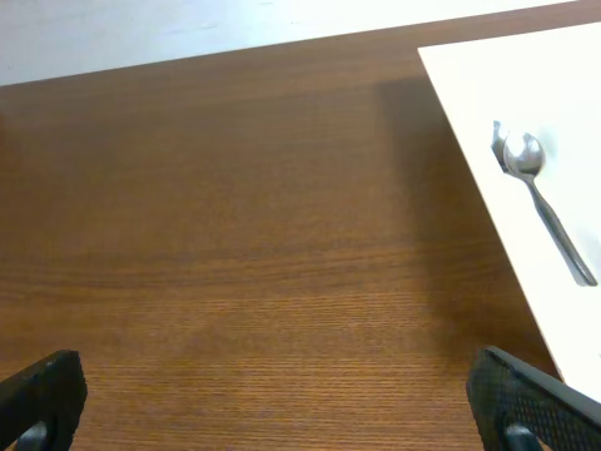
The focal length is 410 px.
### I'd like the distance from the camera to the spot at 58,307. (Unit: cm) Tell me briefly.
About 28.6cm from the camera.

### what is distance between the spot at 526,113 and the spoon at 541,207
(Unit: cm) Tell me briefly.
Looks like 12.1cm.

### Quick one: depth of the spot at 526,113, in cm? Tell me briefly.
Close to 37.3cm.

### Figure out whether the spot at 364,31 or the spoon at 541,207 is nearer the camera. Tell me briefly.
It looks like the spoon at 541,207 is nearer.

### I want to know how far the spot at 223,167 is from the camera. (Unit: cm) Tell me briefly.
Somewhere near 38.0cm.

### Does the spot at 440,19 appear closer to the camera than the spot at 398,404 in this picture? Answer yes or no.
No

